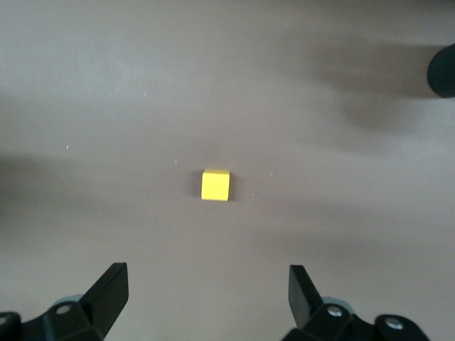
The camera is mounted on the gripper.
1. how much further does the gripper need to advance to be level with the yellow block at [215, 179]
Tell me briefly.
Roughly 341 mm.
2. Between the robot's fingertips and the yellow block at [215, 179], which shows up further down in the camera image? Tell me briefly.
In the camera image, the robot's fingertips appear further down.
